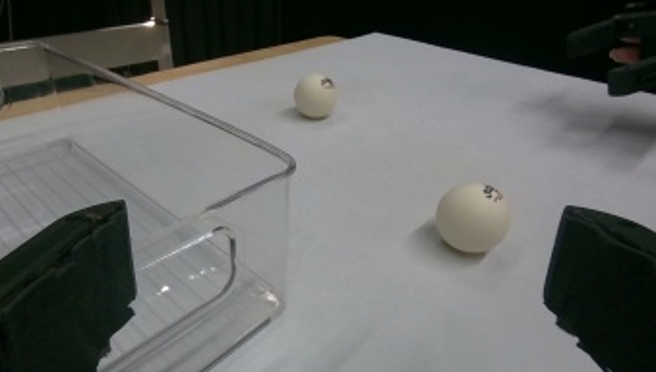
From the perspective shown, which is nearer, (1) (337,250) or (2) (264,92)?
(1) (337,250)

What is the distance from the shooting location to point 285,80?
494mm

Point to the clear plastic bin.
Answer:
(35, 192)

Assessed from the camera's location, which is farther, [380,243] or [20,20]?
[20,20]

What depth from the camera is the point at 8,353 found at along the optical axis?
52 mm

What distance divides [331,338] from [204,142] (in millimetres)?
111

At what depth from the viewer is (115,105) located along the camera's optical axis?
9.86 inches

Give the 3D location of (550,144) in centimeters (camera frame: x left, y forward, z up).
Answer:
(-19.9, 39.2, 3.7)

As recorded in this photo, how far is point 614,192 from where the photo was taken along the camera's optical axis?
0.33 meters

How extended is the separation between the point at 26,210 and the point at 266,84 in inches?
11.45

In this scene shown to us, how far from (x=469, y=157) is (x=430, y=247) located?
0.439ft

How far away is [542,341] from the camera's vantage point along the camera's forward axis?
199 mm

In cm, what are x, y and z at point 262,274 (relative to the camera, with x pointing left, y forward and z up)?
(2.7, 17.1, -3.6)

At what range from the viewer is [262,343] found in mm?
184

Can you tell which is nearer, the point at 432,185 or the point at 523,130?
the point at 432,185

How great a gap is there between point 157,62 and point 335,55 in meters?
1.48

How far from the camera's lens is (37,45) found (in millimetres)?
286

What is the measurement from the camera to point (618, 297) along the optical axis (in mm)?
75
